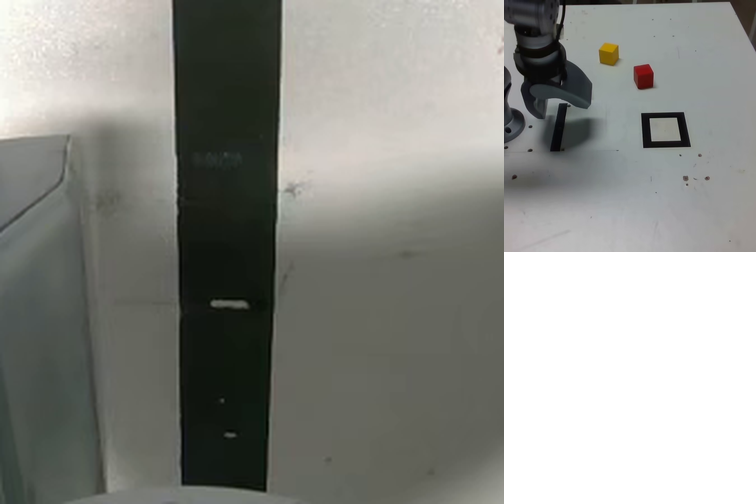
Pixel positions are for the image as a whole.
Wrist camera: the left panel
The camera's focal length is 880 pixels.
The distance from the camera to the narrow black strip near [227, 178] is 176 millimeters.
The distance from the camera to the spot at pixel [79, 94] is 167 millimeters.
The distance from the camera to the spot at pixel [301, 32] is 165 millimeters.
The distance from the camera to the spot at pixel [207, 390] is 198 millimeters.
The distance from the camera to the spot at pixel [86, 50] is 163 millimeters.
